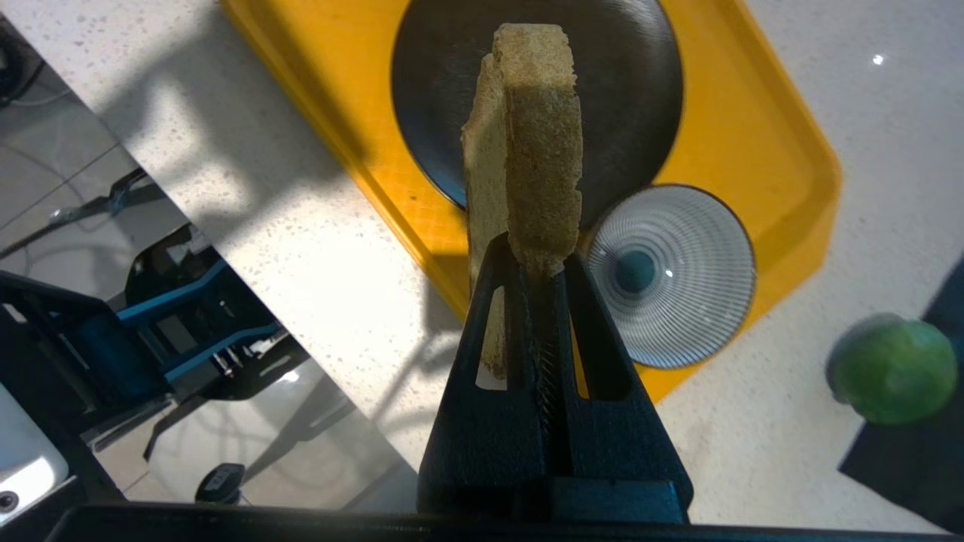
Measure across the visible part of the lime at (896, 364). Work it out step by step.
Real size ≈ 8.1 cm
Edges: (862, 416), (926, 322)
Apparent size = √((926 - 862)² + (416 - 322)²) = 114 px
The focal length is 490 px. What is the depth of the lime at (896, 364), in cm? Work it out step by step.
Depth = focal length × real size / apparent size = 490 × 8.1 / 114 = 34.8 cm
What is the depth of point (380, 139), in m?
0.320
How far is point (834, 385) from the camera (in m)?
0.376
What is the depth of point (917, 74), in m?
0.370
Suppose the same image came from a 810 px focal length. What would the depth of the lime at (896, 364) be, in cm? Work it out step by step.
Depth = focal length × real size / apparent size = 810 × 8.1 / 114 = 57.6 cm
